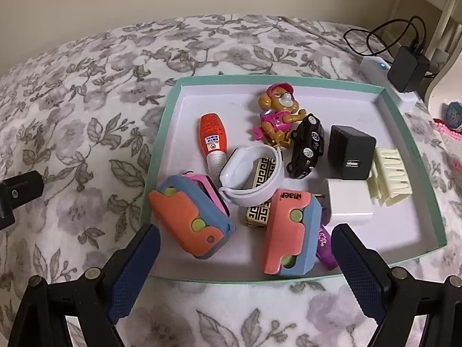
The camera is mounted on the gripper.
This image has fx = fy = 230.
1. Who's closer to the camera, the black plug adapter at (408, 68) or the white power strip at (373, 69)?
Going with the black plug adapter.
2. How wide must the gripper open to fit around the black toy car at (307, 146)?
Probably around 0.03 metres.
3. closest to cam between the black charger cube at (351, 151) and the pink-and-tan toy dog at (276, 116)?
The closer one is the black charger cube.
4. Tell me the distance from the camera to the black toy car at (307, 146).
0.21 metres.
